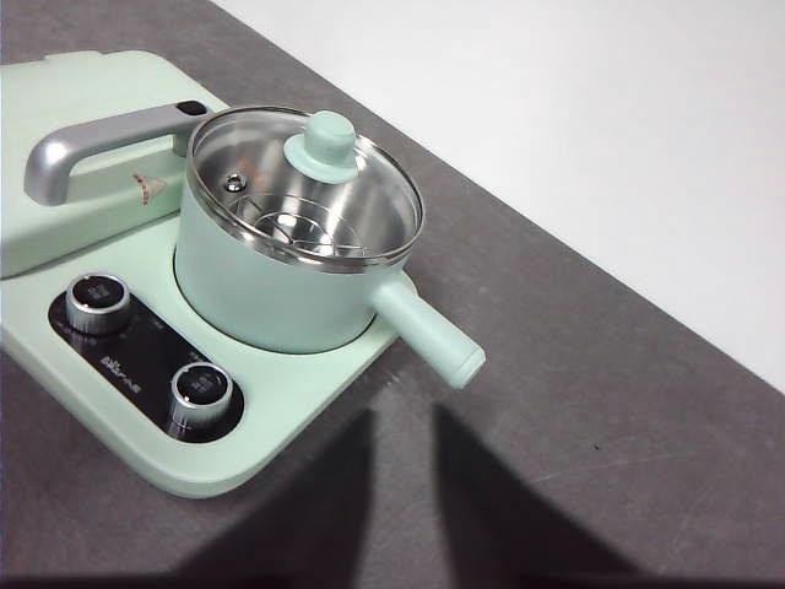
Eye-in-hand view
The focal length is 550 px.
(1) Distance, please: fingertips to the pot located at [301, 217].
Solution: 30.6 centimetres in a straight line.
(2) The lid located at [307, 190]: left or right of the hand?
Solution: Easy: left.
(3) Would the gripper still be short of the lid located at [307, 190] after advancing 10 centimetres in the direction it points?
Solution: Yes
